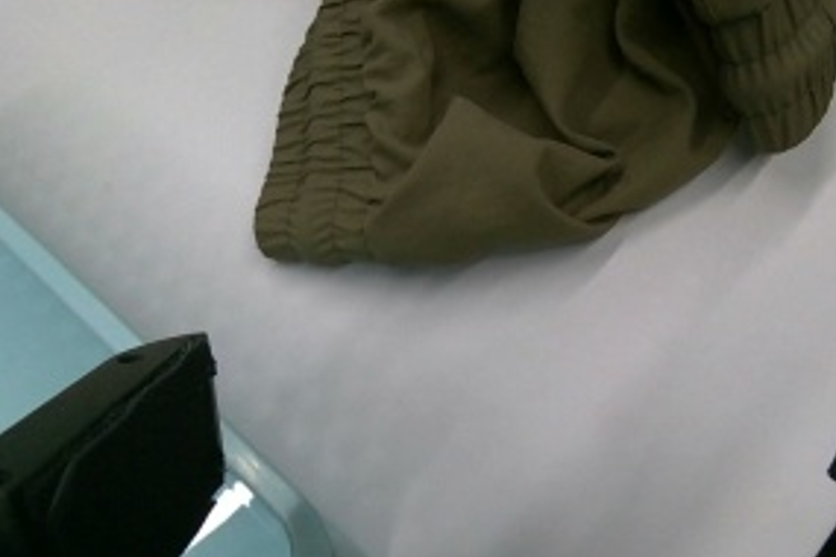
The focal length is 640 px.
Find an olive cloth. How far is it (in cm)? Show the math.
Location: (599, 124)
Endpoints: (280, 128), (811, 128)
Size in the image = 811 - 280 = 531 px
Actual size ≈ 17.2 cm
Distance from the camera = focal length × actual size / size in the image = 640 × 17.2 / 531 = 20.7 cm
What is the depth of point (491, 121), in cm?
19.0
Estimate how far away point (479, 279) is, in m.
0.212
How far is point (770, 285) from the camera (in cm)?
20.3
